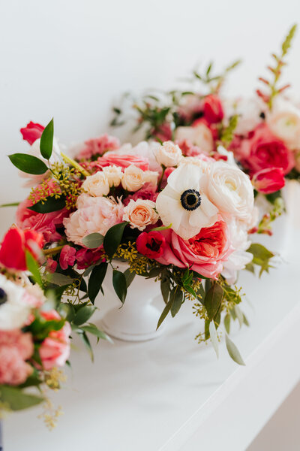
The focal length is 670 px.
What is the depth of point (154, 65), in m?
1.171
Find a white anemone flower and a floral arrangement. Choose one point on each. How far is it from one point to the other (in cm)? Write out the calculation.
White anemone flower: pixel (186, 202), depth: about 72.4 cm
Floral arrangement: pixel (142, 225), depth: about 73.2 cm
Gap across the image: about 5.3 cm
Depth gap = 73.2 - 72.4 = 0.8 cm
Total distance = sqrt(gap across the image^2 + depth gap^2) = sqrt(5.3^2 + 0.8^2) = 5.4 cm
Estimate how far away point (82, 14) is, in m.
0.991
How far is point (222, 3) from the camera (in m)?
1.293
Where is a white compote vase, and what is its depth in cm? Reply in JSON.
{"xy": [133, 308], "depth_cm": 87.5}
